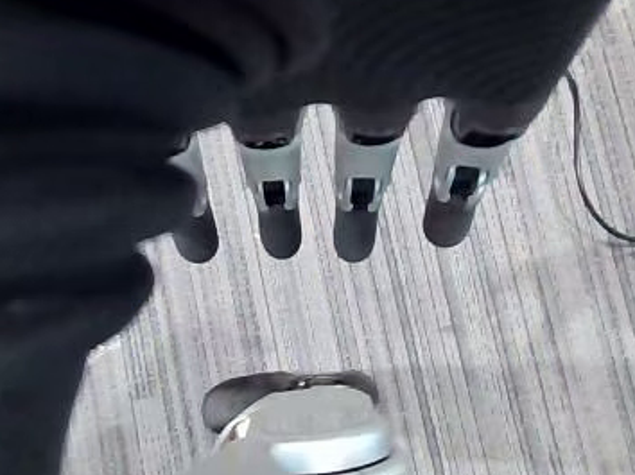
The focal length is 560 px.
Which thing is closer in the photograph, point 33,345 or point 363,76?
point 33,345

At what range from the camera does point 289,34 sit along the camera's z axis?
0.070 m

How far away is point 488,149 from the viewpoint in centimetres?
14.7

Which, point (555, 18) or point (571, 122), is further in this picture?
point (571, 122)

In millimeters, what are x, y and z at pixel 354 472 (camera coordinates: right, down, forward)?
(22, 140, 326)

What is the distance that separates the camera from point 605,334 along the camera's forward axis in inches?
24.67

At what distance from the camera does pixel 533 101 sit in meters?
0.111

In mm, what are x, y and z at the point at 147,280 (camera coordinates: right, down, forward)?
(-23, 6, 74)

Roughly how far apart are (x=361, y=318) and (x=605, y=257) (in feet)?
0.890

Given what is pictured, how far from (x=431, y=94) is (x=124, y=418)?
23.67 inches

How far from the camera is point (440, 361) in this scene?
0.622m

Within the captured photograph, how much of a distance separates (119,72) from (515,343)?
0.634 metres

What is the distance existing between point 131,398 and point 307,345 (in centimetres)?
20.9

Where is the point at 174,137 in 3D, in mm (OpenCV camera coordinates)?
(-16, -11, 65)

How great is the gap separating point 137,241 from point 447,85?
0.196ft

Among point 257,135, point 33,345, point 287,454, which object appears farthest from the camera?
point 287,454

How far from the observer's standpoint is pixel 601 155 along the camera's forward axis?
66.3 centimetres

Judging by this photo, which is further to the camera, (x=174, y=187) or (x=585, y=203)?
(x=585, y=203)

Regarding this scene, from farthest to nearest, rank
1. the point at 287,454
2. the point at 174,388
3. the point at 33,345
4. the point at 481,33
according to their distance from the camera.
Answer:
the point at 174,388, the point at 287,454, the point at 481,33, the point at 33,345

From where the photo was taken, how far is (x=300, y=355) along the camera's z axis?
2.039 feet

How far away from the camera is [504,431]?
2.002ft

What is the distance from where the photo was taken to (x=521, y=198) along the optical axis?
656mm

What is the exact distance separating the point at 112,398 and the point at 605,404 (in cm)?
54.0
